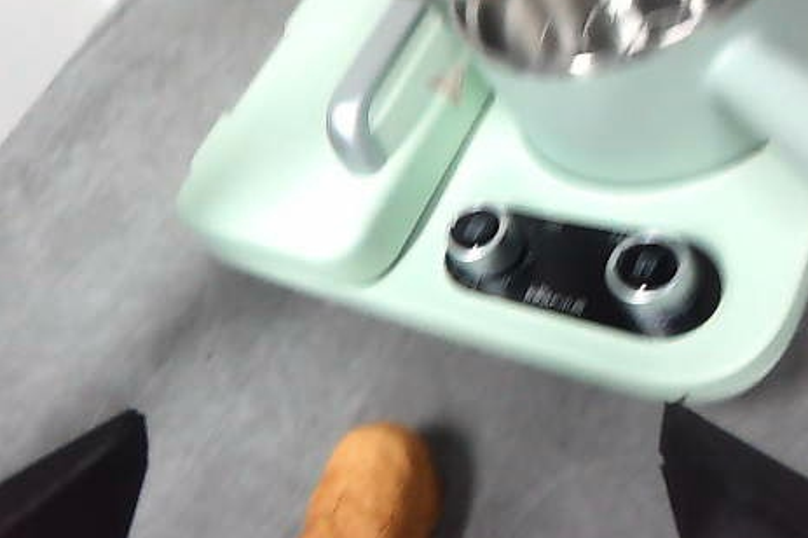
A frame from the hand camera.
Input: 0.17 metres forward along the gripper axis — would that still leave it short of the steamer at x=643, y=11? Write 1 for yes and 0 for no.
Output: 1
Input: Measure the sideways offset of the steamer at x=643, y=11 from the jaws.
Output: 0.106 metres right, approximately.
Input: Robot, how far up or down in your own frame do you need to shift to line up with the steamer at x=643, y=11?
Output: Target offset 0.041 metres up.
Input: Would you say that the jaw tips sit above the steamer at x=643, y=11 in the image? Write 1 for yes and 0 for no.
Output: 0.
